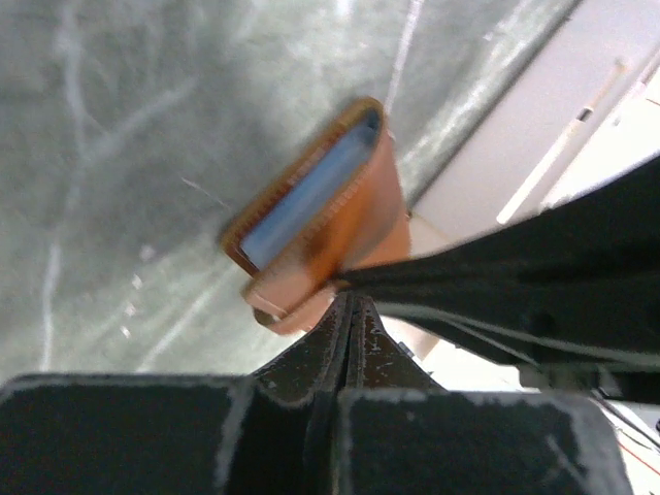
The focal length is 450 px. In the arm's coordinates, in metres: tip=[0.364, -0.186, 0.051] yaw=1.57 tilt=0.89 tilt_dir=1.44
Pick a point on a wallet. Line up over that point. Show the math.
Wallet: pixel (322, 226)
Where the gripper would land: (308, 266)
Offset right in the image ~ 0.007 m
Offset up in the image ~ 0.017 m
Image right, in the arm's axes = (cos(yaw), sin(yaw)) = (cos(1.57), sin(1.57)) = (0.001, 1.000)
Image up, in the arm's axes = (-sin(yaw), cos(yaw)) = (-1.000, 0.001)
Move = offset right * image right + offset up * image up = 0.007 * (0.001, 1.000) + 0.017 * (-1.000, 0.001) = (-0.017, 0.007) m
New position = tip + move = (0.364, -0.186) + (-0.017, 0.007) = (0.347, -0.179) m
Length of the move = sqrt((-0.017)**2 + 0.007**2) = 0.018 m
Lined up before moving (within 0.02 m)? 0.018 < 0.02, so yes
